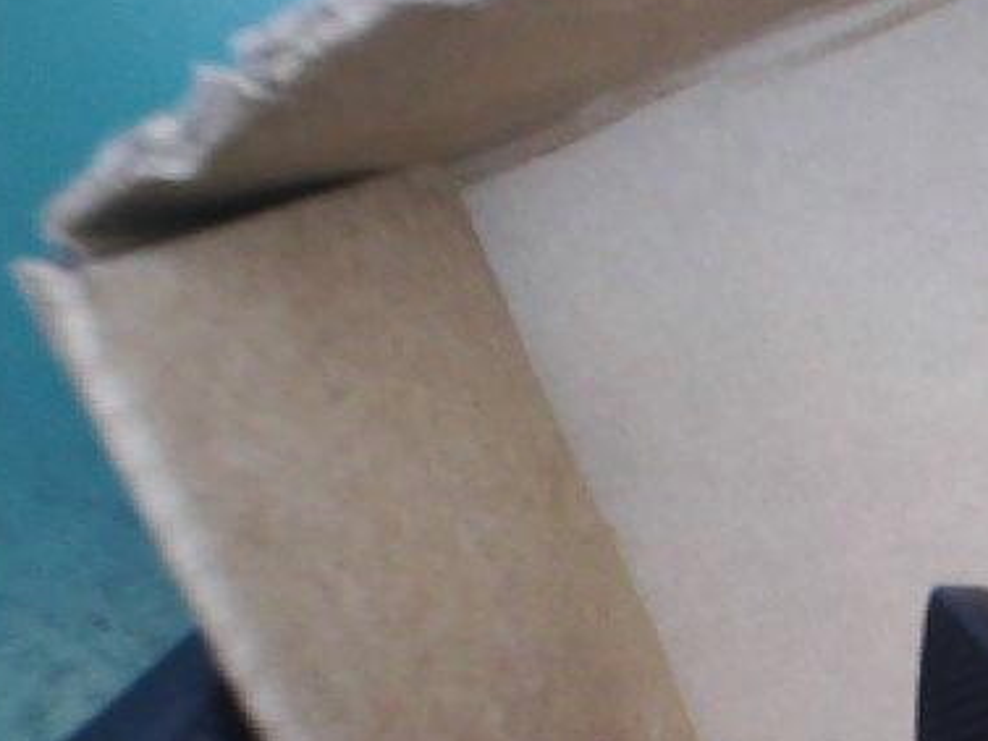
> Tell me the sideways offset of the box located at (847, 202) relative to the end effector. Give it in metres. Tell me briefly.
0.038 meters right, more or less.
> In the direction the gripper is pointing, how far off is the box located at (847, 202) in metres? Tell me briefly.
0.086 meters or so.
> The box located at (847, 202) relative to the end effector axis, up/down, as seen from the wrist camera in metres? Tell me briefly.
0.025 meters up relative to the gripper axis.
